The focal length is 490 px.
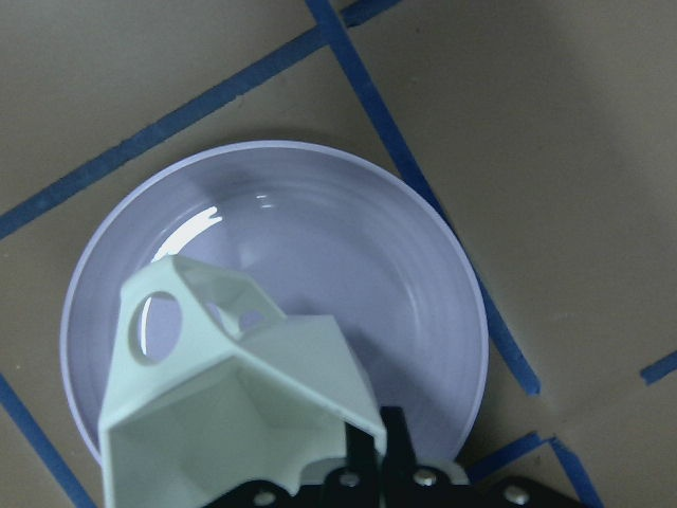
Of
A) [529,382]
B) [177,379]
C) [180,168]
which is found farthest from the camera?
[529,382]

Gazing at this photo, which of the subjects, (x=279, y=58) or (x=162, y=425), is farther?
(x=279, y=58)

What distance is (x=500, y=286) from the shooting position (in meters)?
0.254

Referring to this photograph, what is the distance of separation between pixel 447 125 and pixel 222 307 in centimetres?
13.9

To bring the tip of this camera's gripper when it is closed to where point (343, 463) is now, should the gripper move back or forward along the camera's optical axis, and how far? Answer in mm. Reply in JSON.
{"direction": "back", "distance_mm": 35}

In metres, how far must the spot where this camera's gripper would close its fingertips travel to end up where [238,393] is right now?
0.065

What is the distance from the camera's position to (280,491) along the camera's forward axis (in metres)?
0.107

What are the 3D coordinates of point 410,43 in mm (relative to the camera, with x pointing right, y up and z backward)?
(33, 101, -237)

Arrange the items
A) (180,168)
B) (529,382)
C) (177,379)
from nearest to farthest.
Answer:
1. (177,379)
2. (180,168)
3. (529,382)

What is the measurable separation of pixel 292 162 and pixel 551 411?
19.1 cm

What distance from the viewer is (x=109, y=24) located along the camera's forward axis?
9.08 inches

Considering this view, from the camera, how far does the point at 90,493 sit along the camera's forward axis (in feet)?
0.859

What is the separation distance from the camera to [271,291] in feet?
0.811

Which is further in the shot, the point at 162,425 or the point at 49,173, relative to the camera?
the point at 49,173

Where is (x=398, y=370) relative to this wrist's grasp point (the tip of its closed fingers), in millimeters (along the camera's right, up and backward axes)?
(17, -2, -92)

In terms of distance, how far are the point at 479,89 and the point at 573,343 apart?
141 mm

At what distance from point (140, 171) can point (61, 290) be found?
0.239 ft

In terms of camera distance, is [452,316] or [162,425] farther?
[452,316]

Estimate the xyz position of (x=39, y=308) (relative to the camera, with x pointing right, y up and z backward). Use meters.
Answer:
(-0.154, -0.028, -0.248)

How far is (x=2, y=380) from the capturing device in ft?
0.827

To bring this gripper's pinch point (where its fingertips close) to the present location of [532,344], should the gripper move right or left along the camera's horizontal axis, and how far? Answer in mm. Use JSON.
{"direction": "right", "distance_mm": 89}

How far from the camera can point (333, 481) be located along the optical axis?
11.2 cm

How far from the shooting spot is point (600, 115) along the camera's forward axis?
0.803ft

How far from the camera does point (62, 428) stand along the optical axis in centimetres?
25.7

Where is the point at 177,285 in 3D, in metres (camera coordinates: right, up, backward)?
(-0.058, -0.011, -0.170)

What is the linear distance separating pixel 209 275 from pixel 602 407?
0.219 m

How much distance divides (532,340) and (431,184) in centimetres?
9.9
